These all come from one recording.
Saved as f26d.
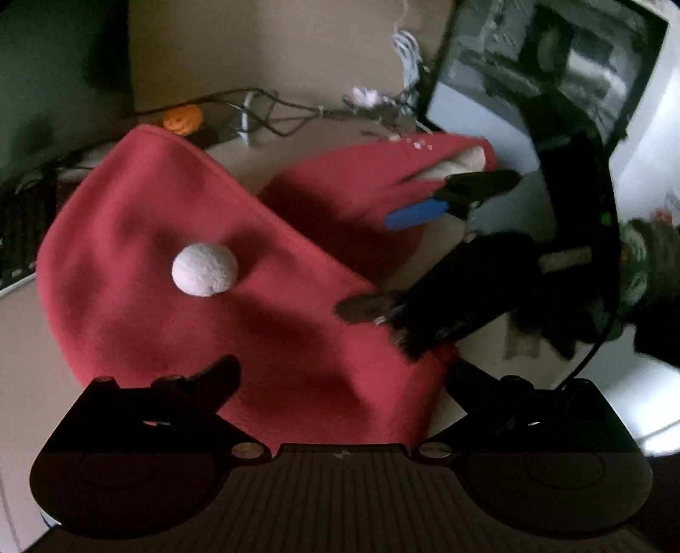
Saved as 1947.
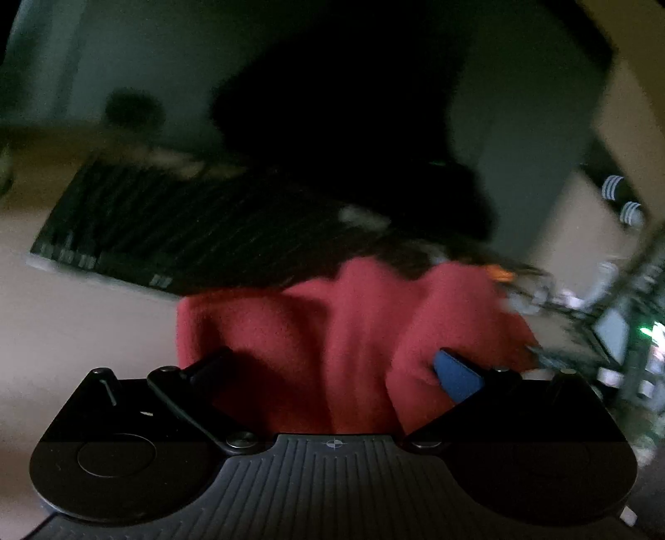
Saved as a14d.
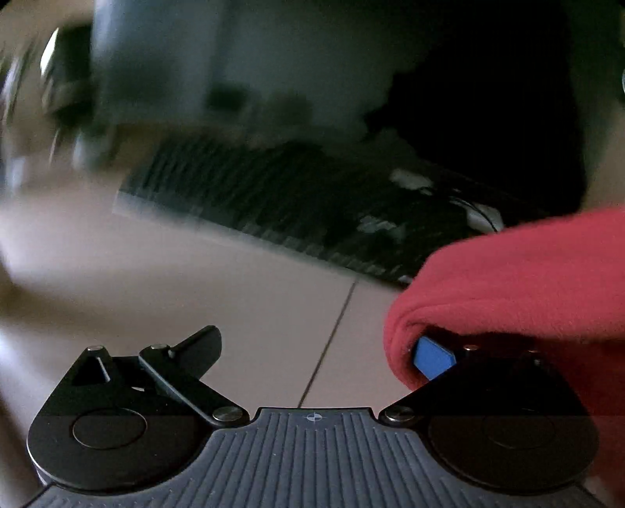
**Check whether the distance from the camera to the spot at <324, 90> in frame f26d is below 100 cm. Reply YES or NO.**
YES

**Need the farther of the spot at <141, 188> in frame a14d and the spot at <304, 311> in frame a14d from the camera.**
the spot at <141, 188> in frame a14d

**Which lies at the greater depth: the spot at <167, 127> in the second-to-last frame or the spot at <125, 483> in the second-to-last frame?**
the spot at <167, 127> in the second-to-last frame

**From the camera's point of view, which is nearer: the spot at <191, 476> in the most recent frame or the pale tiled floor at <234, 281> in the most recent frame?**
the spot at <191, 476> in the most recent frame

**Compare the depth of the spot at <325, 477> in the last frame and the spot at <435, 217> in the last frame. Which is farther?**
the spot at <435, 217> in the last frame

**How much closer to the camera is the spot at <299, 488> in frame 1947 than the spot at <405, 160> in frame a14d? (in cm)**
22.9 cm

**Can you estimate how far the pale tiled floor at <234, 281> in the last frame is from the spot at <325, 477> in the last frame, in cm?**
approx. 23.7 cm

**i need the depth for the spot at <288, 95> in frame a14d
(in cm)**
approx. 26.3 cm

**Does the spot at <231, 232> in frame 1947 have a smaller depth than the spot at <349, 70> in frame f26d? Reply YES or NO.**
YES

